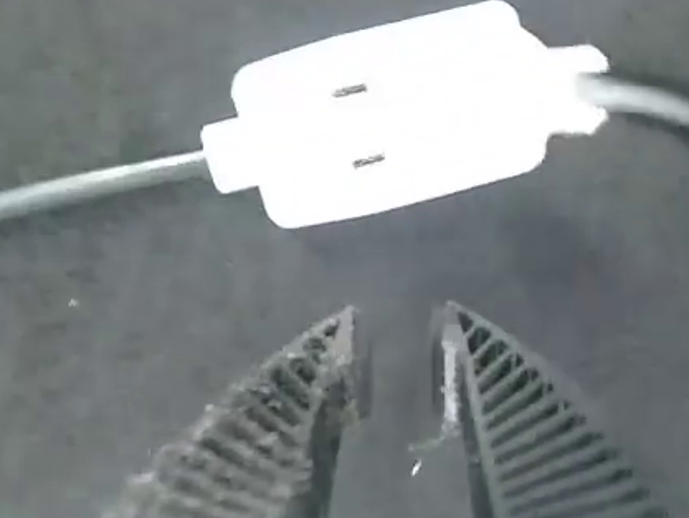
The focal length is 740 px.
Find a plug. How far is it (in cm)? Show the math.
Location: (354, 124)
Edge pixels: (385, 25), (428, 199)
Size in pixels = sqrt((428 - 385)**2 + (199 - 25)**2) = 179 px
True size ~ 2.9 cm
Distance from the camera = focal length * true size / size in pixels = 740 * 2.9 / 179 = 12.0 cm
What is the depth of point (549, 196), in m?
0.150
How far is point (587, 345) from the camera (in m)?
0.155
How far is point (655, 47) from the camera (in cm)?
15.0
